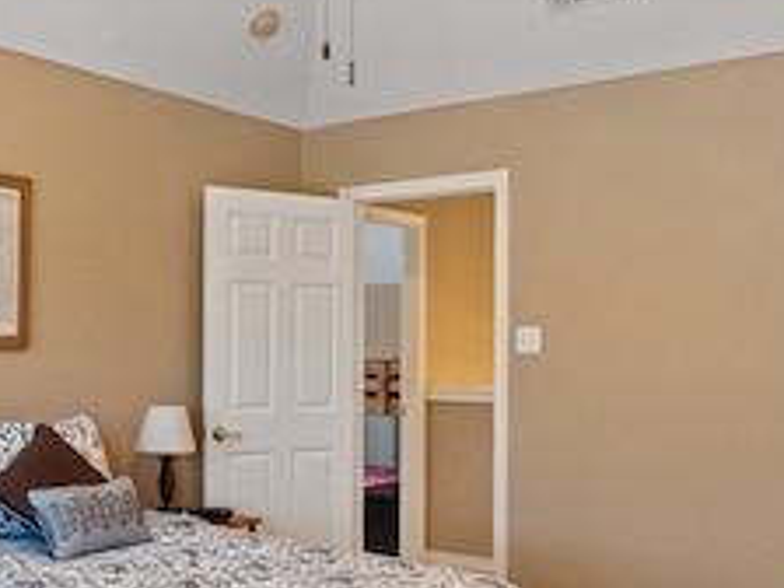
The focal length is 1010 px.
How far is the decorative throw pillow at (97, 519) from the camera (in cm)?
320.7
